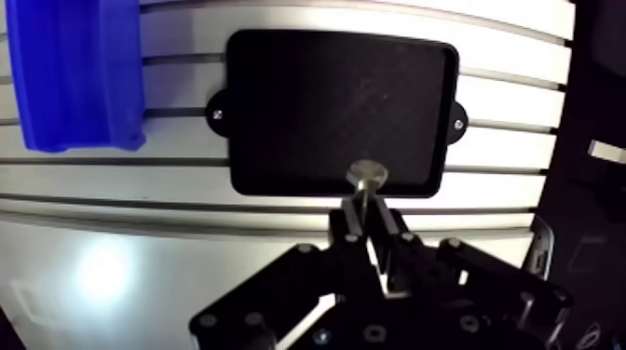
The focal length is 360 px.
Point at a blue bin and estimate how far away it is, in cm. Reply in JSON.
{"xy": [78, 74], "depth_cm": 29.2}
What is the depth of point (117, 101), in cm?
25.4
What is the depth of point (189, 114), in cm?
32.1
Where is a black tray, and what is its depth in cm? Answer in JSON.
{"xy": [335, 101], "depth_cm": 30.8}
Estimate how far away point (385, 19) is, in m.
0.282
